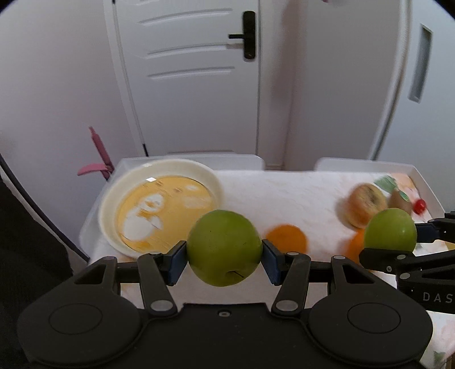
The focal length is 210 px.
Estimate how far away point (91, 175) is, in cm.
88.0
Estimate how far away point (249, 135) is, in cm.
128.7
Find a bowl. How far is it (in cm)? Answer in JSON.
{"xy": [187, 168], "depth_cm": 36.9}
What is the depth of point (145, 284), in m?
0.073
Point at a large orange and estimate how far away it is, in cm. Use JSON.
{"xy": [286, 237], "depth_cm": 24.1}
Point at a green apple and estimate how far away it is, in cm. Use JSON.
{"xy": [223, 243], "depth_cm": 12.0}
